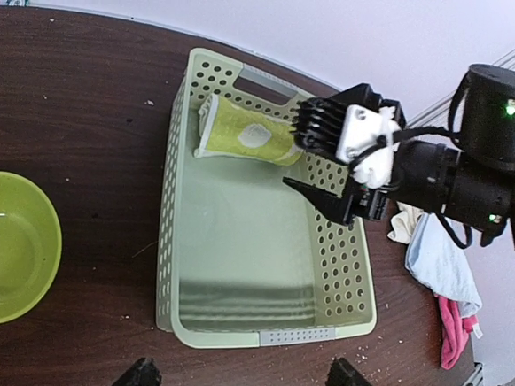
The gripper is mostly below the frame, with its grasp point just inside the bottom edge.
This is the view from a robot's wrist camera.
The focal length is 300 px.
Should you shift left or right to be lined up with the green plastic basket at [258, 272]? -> Right
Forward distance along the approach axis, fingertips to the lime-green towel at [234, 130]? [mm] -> 264 millimetres
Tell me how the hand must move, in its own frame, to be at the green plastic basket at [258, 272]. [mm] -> Right 18 millimetres, down 97 millimetres and forward 208 millimetres
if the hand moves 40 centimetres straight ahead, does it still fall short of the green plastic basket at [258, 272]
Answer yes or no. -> No
